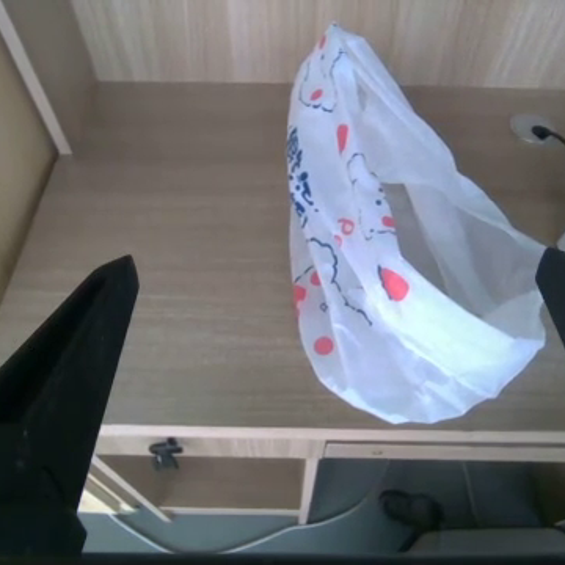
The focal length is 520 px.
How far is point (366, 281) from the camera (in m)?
0.407
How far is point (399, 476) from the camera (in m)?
1.109
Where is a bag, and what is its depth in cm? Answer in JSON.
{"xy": [421, 358], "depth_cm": 40.9}
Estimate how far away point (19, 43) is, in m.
0.505
